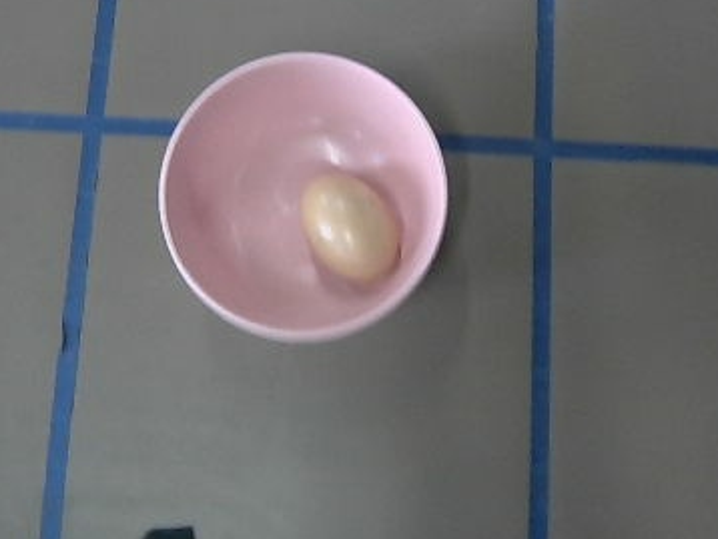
If told to leave out the wider object, which of the egg at pixel (347, 221) or the pink bowl at pixel (285, 119) would you keep?
The egg.
If someone assumed the pink bowl at pixel (285, 119) was exactly as large as the egg at pixel (347, 221), would they overestimate or underestimate the size of the pink bowl at pixel (285, 119)?
Underestimate.
